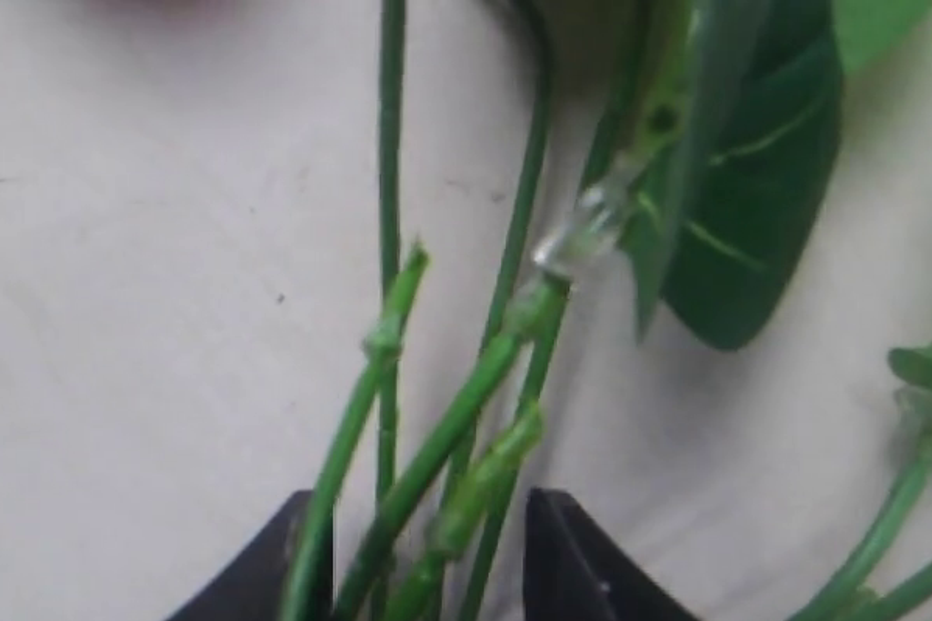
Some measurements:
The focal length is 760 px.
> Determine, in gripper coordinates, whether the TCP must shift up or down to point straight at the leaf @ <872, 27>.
Up.
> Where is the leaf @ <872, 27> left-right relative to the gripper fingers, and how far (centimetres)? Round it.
6 centimetres right.
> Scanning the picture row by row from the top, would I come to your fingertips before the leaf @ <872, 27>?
No.
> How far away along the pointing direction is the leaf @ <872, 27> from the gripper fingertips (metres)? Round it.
0.02 metres.
